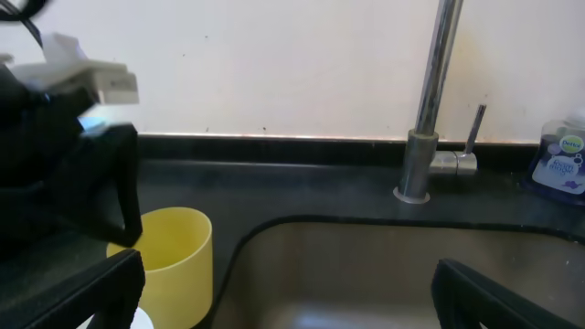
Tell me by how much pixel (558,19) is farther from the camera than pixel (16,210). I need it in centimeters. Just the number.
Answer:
25.7
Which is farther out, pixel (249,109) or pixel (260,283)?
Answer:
pixel (249,109)
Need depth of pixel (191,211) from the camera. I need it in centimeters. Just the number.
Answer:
25.8
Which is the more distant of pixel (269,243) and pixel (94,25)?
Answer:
pixel (94,25)
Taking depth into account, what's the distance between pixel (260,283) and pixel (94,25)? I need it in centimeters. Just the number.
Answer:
44.4
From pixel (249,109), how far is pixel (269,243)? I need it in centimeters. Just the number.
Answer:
22.0
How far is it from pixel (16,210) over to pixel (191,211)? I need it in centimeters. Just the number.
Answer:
12.8
